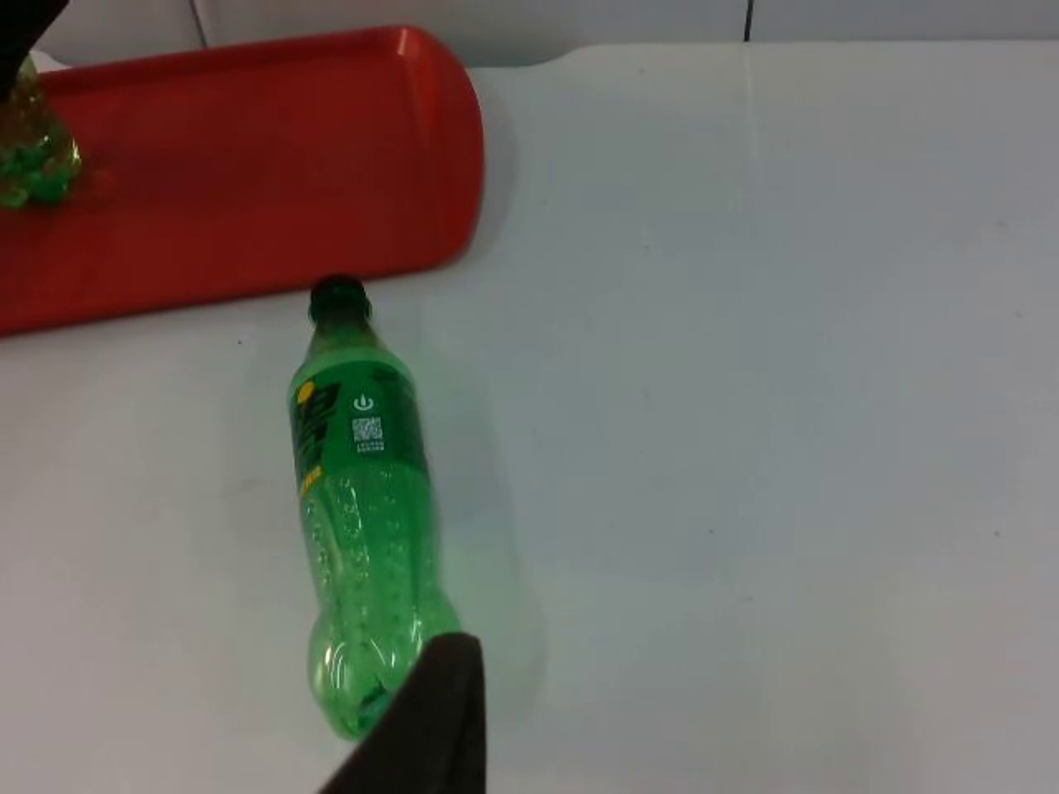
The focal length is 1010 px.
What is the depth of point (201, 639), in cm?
44.1
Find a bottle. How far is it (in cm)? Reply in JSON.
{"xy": [366, 500], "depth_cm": 41.1}
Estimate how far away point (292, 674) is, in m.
0.429
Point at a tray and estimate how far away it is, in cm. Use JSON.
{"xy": [252, 169], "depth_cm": 64.7}
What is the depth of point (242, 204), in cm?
62.4
